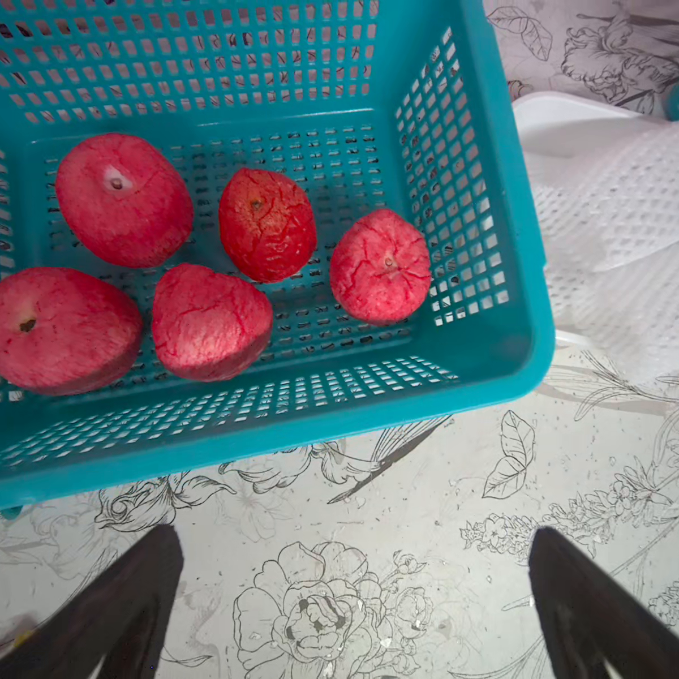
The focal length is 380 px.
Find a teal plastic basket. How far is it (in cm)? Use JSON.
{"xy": [355, 97], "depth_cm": 30.3}
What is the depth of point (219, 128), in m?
0.30
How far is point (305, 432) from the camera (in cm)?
18.0
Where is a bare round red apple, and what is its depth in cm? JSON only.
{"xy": [121, 189], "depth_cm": 22.0}
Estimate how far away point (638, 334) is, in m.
0.21
